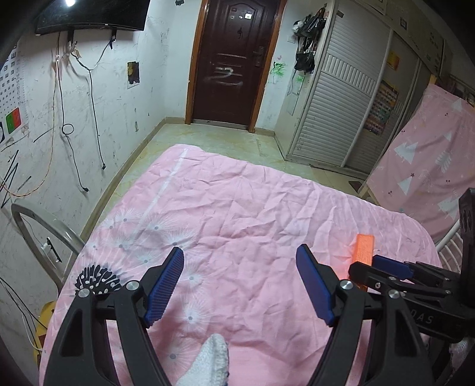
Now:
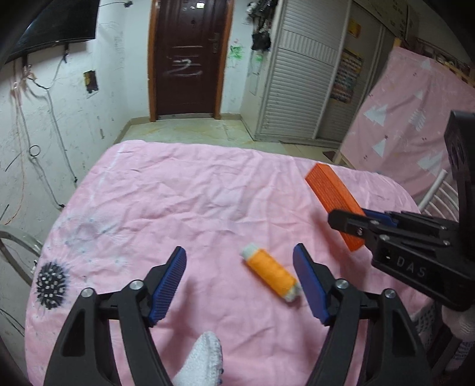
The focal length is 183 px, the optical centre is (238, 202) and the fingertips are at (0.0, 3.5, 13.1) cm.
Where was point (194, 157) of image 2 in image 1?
[263, 179]
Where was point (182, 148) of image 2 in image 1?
[250, 168]
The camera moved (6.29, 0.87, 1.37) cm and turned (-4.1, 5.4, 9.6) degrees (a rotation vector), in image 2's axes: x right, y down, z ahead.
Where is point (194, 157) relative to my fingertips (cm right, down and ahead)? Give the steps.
Match in image 1: (263, 179)
Lens distortion: small
Without the rotation = (263, 179) rotated by (4.1, -5.4, -9.6) degrees = (241, 163)
Disparity in x = 241 - 194 = 47 px
Pixels from centre = 241 - 238 = 3 px
Depth = (focal length * move right - pixels from centre * move ahead) / disparity = (183 * 6.29 - 3 * 1.37) / 47 = (1151.07 - 4.11) / 47 = 1146.96 / 47 = 24.4 cm
Right of the camera: about -6.1 cm
Down from the camera: about -6.3 cm
Offset = (right, down, depth) - fingertips = (-6.1, -6.3, 24.4) - (0.0, 3.5, 13.1) = (-6.1, -9.8, 11.3) cm
Would the fingertips close on that exact spot? no
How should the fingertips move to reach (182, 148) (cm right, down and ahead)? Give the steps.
Match in image 1: (250, 168)
Lens distortion: too large to triangulate
Estimated depth: about 24.7 cm
Right of the camera: about -8.1 cm
Down from the camera: about -7.8 cm
Offset = (right, down, depth) - fingertips = (-8.1, -7.8, 24.7) - (0.0, 3.5, 13.1) = (-8.1, -11.3, 11.6) cm
Would the fingertips close on that exact spot? no
